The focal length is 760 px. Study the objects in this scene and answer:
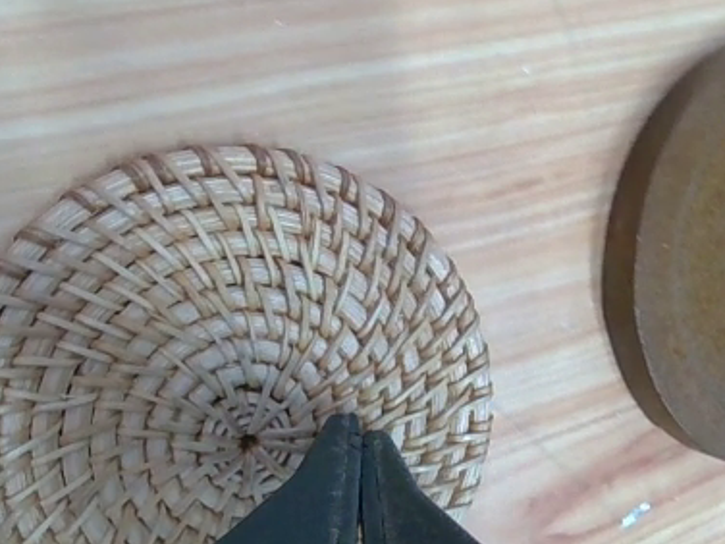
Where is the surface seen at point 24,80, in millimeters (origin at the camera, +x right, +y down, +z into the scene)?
(-58, -32, 131)

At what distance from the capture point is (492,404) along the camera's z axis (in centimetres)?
16.8

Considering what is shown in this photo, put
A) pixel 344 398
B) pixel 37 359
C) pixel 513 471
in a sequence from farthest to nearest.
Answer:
pixel 513 471, pixel 344 398, pixel 37 359

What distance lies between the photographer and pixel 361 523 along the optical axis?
0.10 metres

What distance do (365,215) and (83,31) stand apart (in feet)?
0.20

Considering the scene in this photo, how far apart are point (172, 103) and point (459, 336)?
0.241ft

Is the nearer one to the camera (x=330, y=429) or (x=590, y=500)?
(x=330, y=429)

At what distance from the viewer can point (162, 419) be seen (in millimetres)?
135

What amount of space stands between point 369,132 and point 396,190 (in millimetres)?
13

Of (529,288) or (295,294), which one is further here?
(529,288)

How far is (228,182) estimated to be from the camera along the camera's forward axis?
138 mm

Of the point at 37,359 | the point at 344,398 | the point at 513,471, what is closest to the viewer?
the point at 37,359

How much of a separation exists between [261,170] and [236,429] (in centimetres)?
4.8

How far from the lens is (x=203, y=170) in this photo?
0.447ft

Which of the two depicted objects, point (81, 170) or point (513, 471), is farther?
point (513, 471)

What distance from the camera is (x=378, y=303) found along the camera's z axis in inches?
5.94

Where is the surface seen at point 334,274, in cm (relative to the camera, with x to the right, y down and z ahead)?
(-0.5, 0.1, 14.7)

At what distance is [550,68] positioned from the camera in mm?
167

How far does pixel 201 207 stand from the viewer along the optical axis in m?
0.14

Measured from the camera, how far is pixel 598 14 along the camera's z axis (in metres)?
0.17

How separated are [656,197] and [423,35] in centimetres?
6.3

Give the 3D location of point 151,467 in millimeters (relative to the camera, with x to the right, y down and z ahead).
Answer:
(-38, 36, 134)

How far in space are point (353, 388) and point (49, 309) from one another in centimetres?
5.9
